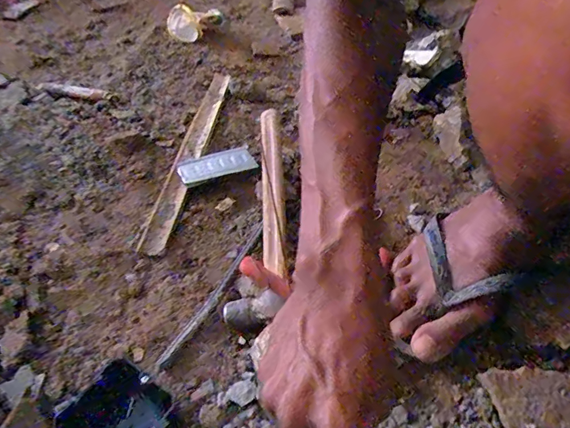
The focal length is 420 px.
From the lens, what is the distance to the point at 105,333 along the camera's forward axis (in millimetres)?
400

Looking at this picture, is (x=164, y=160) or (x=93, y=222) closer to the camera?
(x=93, y=222)

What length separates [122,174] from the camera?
0.536 metres

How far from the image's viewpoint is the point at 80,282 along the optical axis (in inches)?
17.07

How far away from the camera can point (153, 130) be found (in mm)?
591

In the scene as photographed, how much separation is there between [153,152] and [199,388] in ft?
1.062

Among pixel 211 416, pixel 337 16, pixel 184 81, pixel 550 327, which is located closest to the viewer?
pixel 337 16

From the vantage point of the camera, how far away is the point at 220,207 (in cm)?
50.3

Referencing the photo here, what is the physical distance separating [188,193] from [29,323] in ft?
0.686

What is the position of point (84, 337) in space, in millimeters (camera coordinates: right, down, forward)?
(-189, 116, 395)

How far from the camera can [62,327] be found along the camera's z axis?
399 mm

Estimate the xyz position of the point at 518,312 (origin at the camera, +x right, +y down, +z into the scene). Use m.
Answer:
(0.226, 0.095, 0.405)

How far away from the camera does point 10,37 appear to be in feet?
2.496

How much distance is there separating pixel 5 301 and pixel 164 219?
17.2 centimetres

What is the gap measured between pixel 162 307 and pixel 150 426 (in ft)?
0.368

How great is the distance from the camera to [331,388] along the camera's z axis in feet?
0.736

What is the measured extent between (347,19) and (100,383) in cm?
36.1

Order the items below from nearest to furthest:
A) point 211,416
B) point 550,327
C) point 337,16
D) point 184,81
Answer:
point 337,16 < point 211,416 < point 550,327 < point 184,81

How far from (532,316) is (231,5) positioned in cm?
82.1

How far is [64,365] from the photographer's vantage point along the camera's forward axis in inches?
14.66

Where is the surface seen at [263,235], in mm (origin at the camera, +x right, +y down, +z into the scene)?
(-24, 23, 451)

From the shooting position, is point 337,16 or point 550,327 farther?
point 550,327

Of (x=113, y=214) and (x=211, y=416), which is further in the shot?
(x=113, y=214)
